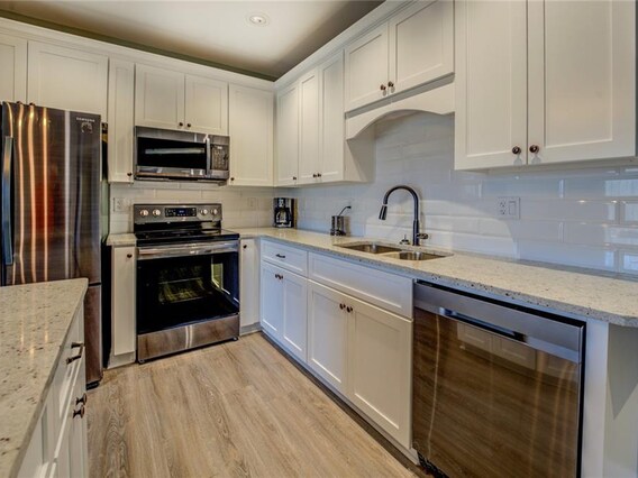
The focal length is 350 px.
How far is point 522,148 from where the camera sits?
1392 millimetres

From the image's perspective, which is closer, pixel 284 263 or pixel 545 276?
pixel 545 276

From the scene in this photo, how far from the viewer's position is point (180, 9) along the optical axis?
2.52 metres

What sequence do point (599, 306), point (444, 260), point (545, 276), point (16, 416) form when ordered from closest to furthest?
point (16, 416) < point (599, 306) < point (545, 276) < point (444, 260)

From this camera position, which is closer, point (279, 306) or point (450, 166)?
point (450, 166)

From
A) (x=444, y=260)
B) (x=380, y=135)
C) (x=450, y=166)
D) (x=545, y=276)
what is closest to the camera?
(x=545, y=276)

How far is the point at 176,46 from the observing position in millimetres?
3146

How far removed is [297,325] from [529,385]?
1655mm

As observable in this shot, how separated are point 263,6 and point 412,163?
1517 millimetres

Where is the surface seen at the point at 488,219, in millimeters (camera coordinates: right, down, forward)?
(906, -105, 1831)

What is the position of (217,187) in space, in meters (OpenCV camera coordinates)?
(-0.99, -0.50, 3.47)

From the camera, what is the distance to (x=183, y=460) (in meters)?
1.67

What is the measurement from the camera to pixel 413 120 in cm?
223

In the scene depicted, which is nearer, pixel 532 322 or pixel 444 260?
pixel 532 322

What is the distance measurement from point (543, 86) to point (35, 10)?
3.39 m

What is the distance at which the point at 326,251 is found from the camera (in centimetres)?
210

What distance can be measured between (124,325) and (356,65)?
246cm

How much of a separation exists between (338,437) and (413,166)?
1.65 meters

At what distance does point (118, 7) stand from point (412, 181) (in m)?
2.40

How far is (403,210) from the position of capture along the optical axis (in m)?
2.37

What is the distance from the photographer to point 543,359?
106 cm

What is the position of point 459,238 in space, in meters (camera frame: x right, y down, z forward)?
(0.82, 0.00, 1.99)

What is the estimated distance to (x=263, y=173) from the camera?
3.50m
